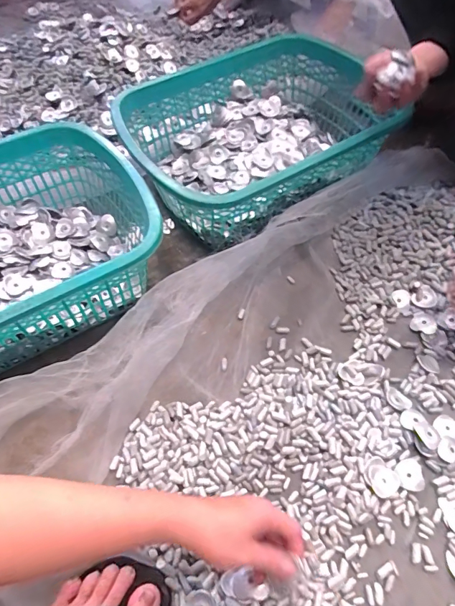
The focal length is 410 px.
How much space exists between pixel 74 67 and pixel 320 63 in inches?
21.01

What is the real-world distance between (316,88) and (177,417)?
71.4cm

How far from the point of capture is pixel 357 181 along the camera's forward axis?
70.0 cm

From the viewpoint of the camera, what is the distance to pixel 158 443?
52.9cm

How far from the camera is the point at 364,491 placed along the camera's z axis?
493 mm

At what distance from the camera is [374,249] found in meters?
0.68

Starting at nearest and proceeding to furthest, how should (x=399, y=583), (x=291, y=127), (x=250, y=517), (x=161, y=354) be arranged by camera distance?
(x=250, y=517) → (x=399, y=583) → (x=161, y=354) → (x=291, y=127)

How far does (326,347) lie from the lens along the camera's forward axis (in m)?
0.61

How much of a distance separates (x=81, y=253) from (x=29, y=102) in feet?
1.63

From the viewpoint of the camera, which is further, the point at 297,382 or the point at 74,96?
the point at 74,96

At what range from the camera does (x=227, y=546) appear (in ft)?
1.16

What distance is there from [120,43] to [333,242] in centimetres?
67.7

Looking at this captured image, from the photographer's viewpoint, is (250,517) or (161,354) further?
(161,354)

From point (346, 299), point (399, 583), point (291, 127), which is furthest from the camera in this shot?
point (291, 127)

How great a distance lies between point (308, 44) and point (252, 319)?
567mm

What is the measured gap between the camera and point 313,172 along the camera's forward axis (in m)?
0.65

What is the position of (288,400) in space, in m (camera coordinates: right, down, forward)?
(0.081, 0.128, 0.545)

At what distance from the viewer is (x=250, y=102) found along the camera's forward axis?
79.4 centimetres

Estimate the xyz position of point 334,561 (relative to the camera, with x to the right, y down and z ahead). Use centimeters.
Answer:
(11.9, 28.9, 46.3)

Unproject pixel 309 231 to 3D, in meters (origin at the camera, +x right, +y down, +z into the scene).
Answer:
(0.128, -0.112, 0.648)

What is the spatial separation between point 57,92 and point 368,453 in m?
0.94

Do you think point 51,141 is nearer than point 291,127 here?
Yes

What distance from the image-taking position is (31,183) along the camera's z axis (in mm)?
707
